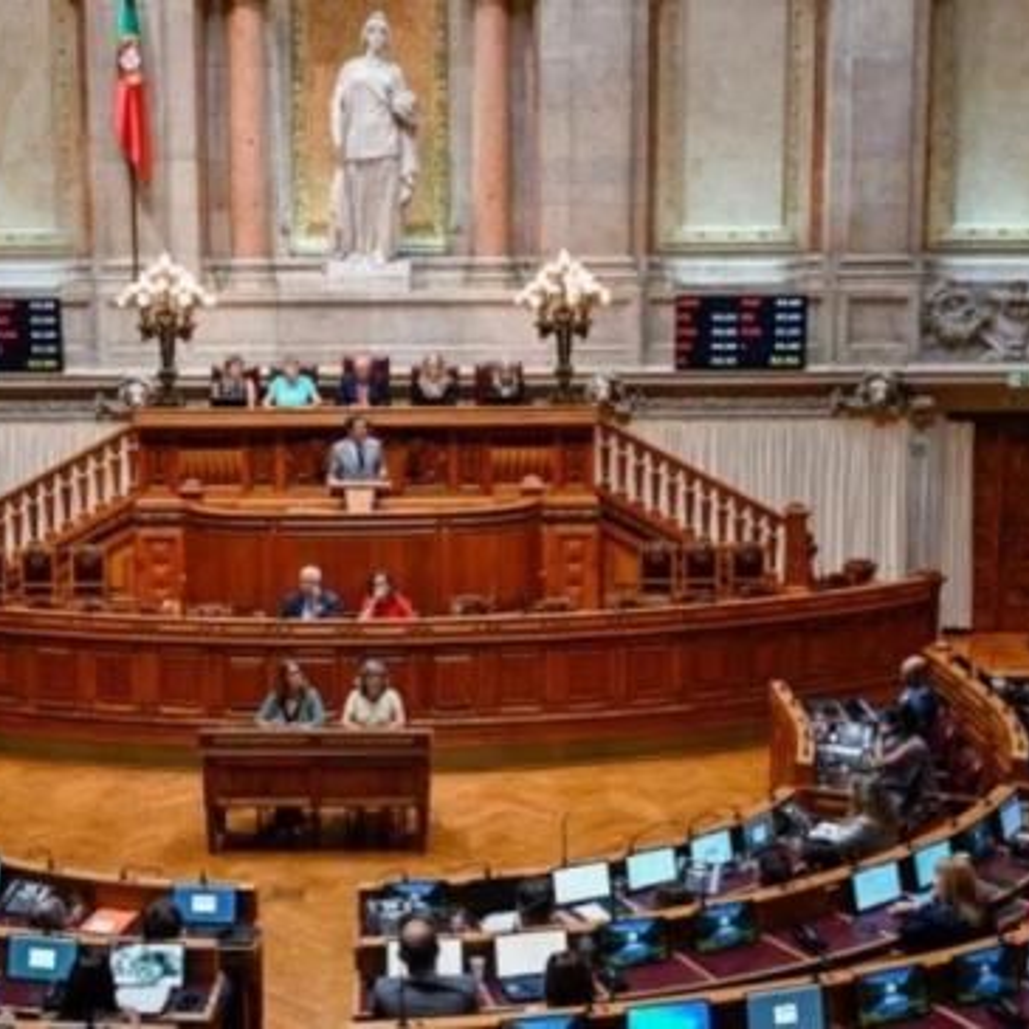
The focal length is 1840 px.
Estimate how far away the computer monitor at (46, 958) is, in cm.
775.0
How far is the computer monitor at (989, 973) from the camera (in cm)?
721.5
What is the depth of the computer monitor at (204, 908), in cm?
850.0
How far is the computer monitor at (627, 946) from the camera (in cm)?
795.3
